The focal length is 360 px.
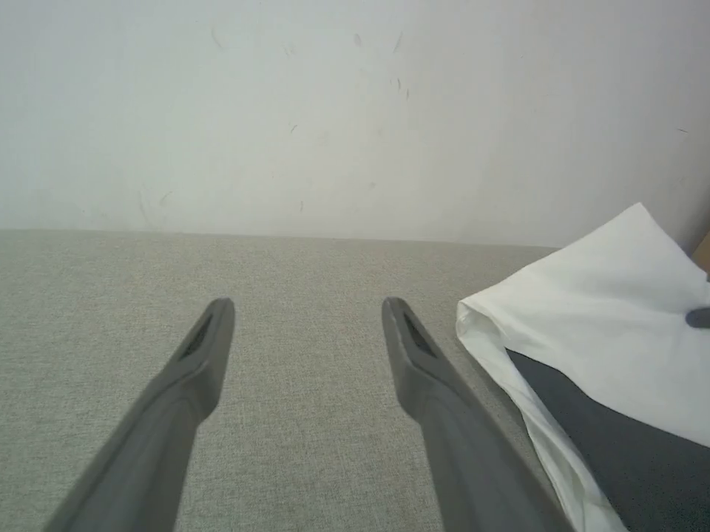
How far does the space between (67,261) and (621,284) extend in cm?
49.5

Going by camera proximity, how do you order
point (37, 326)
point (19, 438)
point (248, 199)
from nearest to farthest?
1. point (19, 438)
2. point (37, 326)
3. point (248, 199)

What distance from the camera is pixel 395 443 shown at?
238 millimetres

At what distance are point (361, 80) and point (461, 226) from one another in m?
0.364

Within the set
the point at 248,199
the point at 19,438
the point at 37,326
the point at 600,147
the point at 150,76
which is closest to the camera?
the point at 19,438

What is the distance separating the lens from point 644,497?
0.223 meters

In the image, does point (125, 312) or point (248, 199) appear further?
point (248, 199)

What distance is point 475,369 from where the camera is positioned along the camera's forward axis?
1.022 ft

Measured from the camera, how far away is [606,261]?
289 mm

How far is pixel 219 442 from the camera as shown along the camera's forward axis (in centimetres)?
21.4

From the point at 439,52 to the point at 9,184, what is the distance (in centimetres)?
69.6

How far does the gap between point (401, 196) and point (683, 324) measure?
1.583ft

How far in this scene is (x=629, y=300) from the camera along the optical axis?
0.283 m

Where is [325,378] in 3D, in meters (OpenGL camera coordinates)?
(-0.022, -0.082, -0.268)

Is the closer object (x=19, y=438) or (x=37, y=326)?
(x=19, y=438)

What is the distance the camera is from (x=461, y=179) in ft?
2.358

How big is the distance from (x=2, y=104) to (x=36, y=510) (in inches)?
21.48

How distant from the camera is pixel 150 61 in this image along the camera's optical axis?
0.468 meters

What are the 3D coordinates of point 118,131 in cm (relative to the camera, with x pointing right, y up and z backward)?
(-34.8, 20.0, -49.9)

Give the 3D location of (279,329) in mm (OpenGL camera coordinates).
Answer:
(-63, -53, -301)

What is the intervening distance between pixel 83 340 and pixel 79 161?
38.8 cm

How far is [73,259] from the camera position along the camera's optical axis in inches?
13.73

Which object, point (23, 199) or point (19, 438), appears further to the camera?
point (23, 199)
